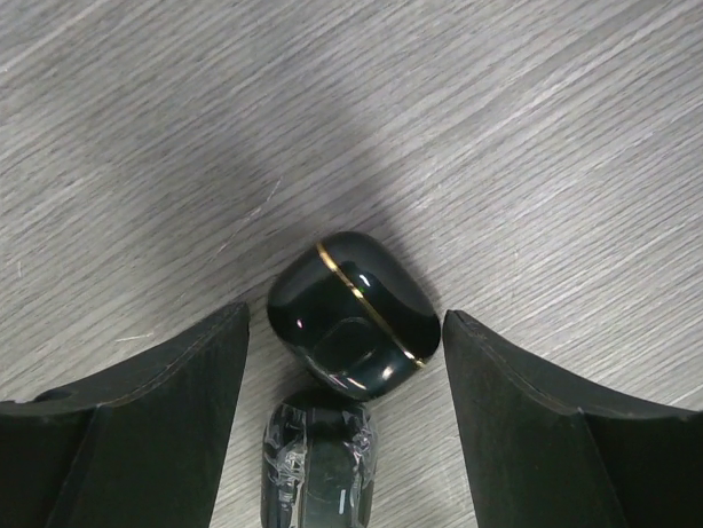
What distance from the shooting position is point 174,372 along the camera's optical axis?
0.09 metres

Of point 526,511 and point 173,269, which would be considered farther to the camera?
point 173,269

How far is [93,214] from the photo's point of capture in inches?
5.42

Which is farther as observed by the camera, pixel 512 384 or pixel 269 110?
pixel 269 110

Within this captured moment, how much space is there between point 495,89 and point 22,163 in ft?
0.47

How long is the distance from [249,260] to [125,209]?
1.60 inches

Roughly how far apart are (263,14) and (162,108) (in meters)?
0.04

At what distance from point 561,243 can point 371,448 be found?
9.6 cm

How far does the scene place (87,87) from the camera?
0.13m

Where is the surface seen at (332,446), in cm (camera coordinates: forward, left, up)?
(14.2, 0.6, -5.8)

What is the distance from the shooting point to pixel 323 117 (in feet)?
0.45

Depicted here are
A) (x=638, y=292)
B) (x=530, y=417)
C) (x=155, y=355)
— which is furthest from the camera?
(x=638, y=292)

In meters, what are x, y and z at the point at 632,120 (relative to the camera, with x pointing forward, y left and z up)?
(0.148, -0.093, 0.048)

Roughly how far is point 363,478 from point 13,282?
129 millimetres

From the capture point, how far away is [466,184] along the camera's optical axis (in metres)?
0.15

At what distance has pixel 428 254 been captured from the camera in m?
0.15

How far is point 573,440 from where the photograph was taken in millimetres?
63

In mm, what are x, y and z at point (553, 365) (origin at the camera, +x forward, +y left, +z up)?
(96, -43, -22)

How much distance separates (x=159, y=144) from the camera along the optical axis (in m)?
0.13

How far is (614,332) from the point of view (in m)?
0.17

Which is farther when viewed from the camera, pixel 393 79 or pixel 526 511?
pixel 393 79

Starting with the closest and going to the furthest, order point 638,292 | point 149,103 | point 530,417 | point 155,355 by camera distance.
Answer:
1. point 530,417
2. point 155,355
3. point 149,103
4. point 638,292

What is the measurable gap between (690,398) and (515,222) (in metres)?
0.11
